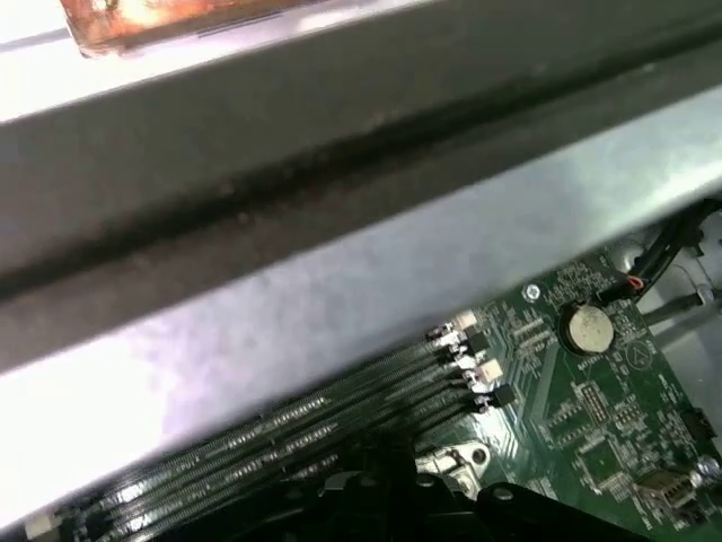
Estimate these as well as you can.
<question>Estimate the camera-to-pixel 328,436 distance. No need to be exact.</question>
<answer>16 cm</answer>
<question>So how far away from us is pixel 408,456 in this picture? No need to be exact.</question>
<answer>13 cm</answer>
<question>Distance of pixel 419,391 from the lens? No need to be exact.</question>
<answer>17 cm</answer>
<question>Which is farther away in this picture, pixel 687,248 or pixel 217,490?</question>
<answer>pixel 687,248</answer>
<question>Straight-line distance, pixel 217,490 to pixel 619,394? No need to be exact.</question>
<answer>16 cm</answer>
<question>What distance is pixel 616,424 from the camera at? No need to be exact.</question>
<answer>18 cm</answer>
